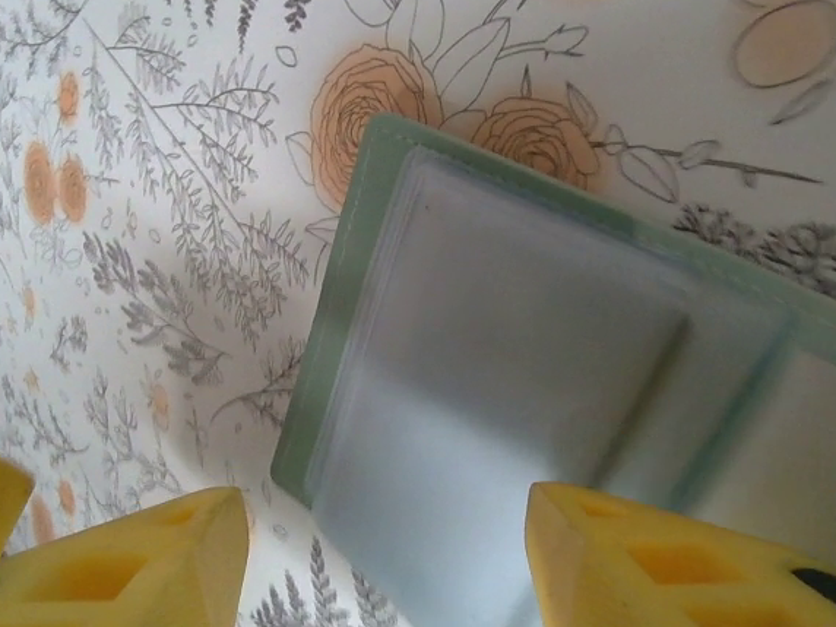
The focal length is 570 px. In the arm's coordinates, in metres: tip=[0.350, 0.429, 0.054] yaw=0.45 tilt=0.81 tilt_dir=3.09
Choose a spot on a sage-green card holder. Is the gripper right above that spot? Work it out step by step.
Sage-green card holder: at (516, 333)
Spot straight below the gripper: (468, 468)
Error right in the picture ≈ 0.010 m
Error up in the picture ≈ 0.027 m
Picture right, in the arm's axes = (cos(yaw), sin(yaw)) = (cos(0.45), sin(0.45)) = (0.900, 0.435)
Picture up, in the arm's axes = (-sin(yaw), cos(yaw)) = (-0.435, 0.900)
Move = error right × picture right + error up × picture up = 0.010 × (0.900, 0.435) + 0.027 × (-0.435, 0.900) = (-0.003, 0.029) m
Target = tip + move = (0.350, 0.429) + (-0.003, 0.029) = (0.347, 0.458) m
Distance to move = √((-0.003)² + 0.029²) = 0.029 m
Lined up (within 0.02 m)? 0.029 ≥ 0.02, so no
